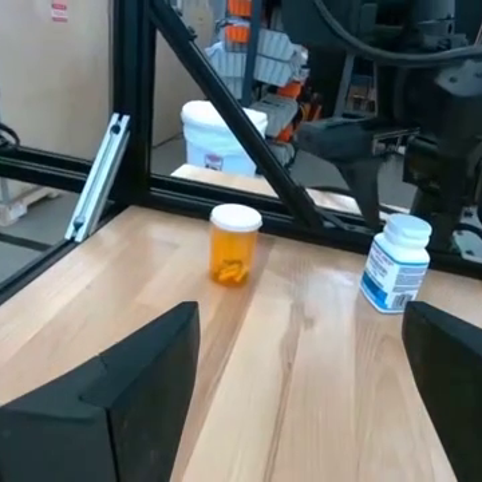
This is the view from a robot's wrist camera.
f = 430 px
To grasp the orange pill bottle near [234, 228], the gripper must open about 4.1 centimetres.
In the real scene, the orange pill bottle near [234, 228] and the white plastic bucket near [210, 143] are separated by 181.0 centimetres, point to point.
